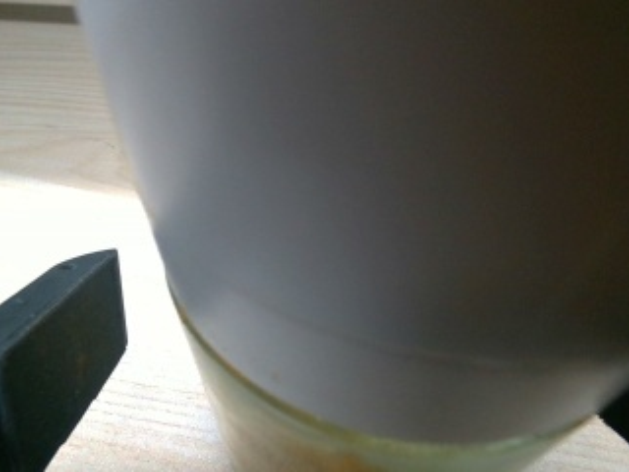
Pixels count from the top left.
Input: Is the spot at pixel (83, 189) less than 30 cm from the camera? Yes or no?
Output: Yes.
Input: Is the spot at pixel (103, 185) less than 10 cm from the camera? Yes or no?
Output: No.
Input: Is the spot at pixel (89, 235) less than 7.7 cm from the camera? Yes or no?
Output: No.
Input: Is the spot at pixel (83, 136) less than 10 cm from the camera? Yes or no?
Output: No.
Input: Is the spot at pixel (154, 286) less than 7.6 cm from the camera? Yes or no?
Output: No.
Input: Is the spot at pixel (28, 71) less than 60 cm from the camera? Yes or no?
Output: Yes.
